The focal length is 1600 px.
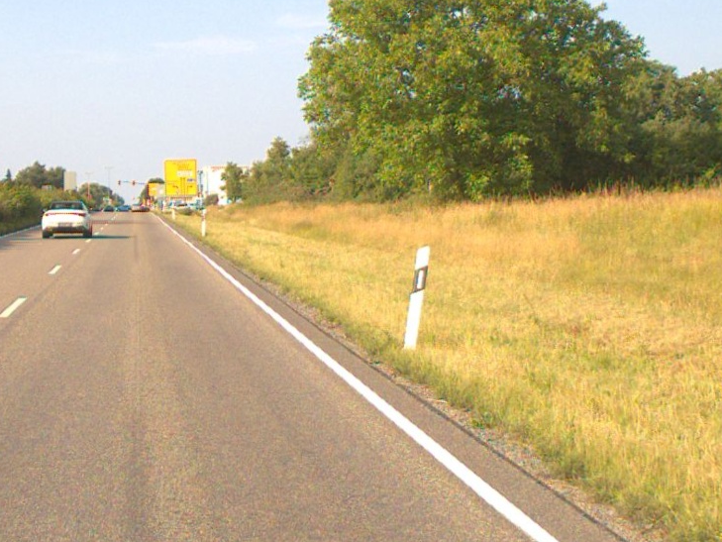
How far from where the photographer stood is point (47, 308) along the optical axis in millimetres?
21773

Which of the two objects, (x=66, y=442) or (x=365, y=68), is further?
(x=365, y=68)

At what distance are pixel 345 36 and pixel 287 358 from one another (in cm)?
4611

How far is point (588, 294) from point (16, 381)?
12.0 meters

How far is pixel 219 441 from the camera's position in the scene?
10.3 m

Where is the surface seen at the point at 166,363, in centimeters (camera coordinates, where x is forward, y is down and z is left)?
(1501, 83, 182)

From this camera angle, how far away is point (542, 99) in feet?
201

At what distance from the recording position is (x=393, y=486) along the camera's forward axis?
8742 millimetres

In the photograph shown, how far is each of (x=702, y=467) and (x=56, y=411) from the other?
4.63 m

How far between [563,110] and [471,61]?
6.37m

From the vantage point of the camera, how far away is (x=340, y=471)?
9183mm

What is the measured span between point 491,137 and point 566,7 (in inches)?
208

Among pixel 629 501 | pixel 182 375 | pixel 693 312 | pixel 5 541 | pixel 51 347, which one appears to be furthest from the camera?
pixel 693 312

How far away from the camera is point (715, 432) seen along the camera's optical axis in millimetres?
10555

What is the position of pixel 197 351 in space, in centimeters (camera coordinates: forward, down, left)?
(1614, 78, 165)

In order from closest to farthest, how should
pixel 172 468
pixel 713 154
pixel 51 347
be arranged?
pixel 172 468 → pixel 51 347 → pixel 713 154

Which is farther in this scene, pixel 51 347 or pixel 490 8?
pixel 490 8

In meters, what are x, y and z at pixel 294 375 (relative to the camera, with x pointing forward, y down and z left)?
(14.24, 0.88, 0.59)

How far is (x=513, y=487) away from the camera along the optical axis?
8.85 meters

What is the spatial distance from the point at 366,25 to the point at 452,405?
47862 mm

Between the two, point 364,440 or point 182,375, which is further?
point 182,375

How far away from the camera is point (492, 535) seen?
756 cm

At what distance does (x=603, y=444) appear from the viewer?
10.0m
